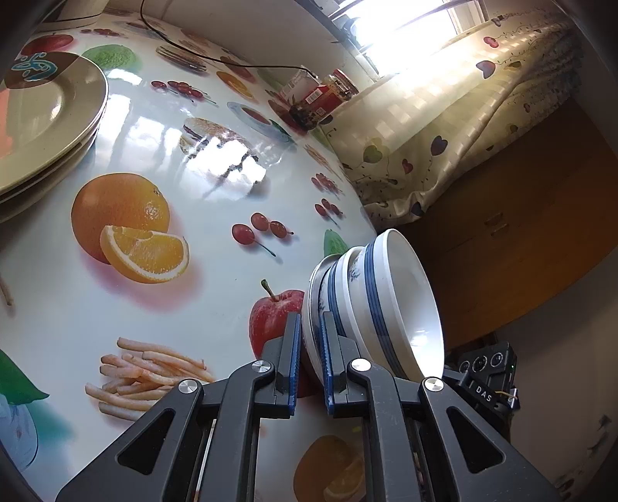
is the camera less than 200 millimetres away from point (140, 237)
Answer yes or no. yes
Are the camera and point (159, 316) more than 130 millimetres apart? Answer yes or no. no
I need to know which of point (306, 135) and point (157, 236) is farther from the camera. point (306, 135)
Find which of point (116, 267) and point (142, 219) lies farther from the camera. point (142, 219)
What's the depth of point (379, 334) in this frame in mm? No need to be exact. 110
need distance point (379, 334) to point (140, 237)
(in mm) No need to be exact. 139
